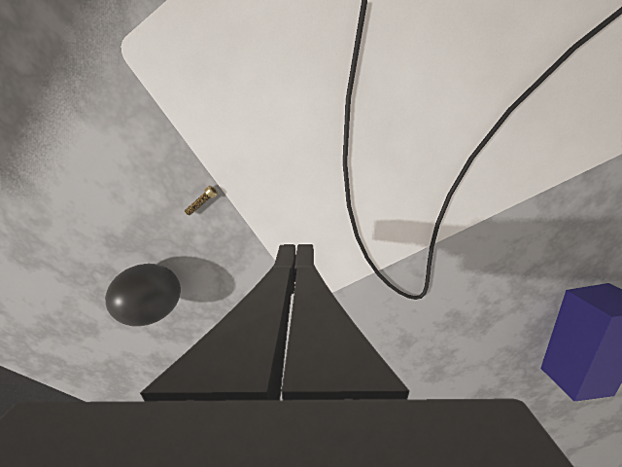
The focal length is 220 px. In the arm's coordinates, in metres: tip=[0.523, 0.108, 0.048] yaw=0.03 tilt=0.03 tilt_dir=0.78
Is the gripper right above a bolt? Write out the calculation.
Bolt: at (201, 199)
Going straight down, the gripper lands at: (299, 222)
Gap right in the image ≈ -0.075 m
Gap up in the image ≈ 0.022 m
Image right, in the arm's axes = (cos(yaw), sin(yaw)) = (cos(0.03), sin(0.03)) = (1.000, 0.030)
Image up, in the arm's axes = (-sin(yaw), cos(yaw)) = (-0.030, 1.000)
Move = gap right × image right + gap up × image up = -0.075 × (1.000, 0.030) + 0.022 × (-0.030, 1.000) = (-0.076, 0.020) m
Target = tip + move = (0.523, 0.108) + (-0.076, 0.020) = (0.447, 0.128) m
Length of the move = √((-0.076)² + 0.020²) = 0.079 m
Lined up (within 0.02 m)? 0.079 ≥ 0.02, so no
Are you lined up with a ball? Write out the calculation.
Ball: at (143, 295)
Going straight down, the gripper lands at: (299, 222)
Gap right in the image ≈ -0.115 m
Gap up in the image ≈ -0.040 m
Image right, in the arm's axes = (cos(yaw), sin(yaw)) = (cos(0.03), sin(0.03)) = (1.000, 0.030)
Image up, in the arm's axes = (-sin(yaw), cos(yaw)) = (-0.030, 1.000)
Move = gap right × image right + gap up × image up = -0.115 × (1.000, 0.030) + (-0.040) × (-0.030, 1.000) = (-0.114, -0.043) m
Target = tip + move = (0.523, 0.108) + (-0.114, -0.043) = (0.409, 0.065) m
Length of the move = √((-0.114)² + (-0.043)²) = 0.122 m
Lined up (within 0.02 m)? 0.122 ≥ 0.02, so no
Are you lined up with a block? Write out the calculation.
Block: at (587, 343)
Going straight down, the gripper lands at: (299, 222)
Gap right in the image ≈ 0.274 m
Gap up in the image ≈ -0.120 m
Image right, in the arm's axes = (cos(yaw), sin(yaw)) = (cos(0.03), sin(0.03)) = (1.000, 0.030)
Image up, in the arm's axes = (-sin(yaw), cos(yaw)) = (-0.030, 1.000)
Move = gap right × image right + gap up × image up = 0.274 × (1.000, 0.030) + (-0.120) × (-0.030, 1.000) = (0.278, -0.112) m
Target = tip + move = (0.523, 0.108) + (0.278, -0.112) = (0.801, -0.004) m
Length of the move = √(0.278² + (-0.112)²) = 0.300 m
Lined up (within 0.02 m)? 0.300 ≥ 0.02, so no
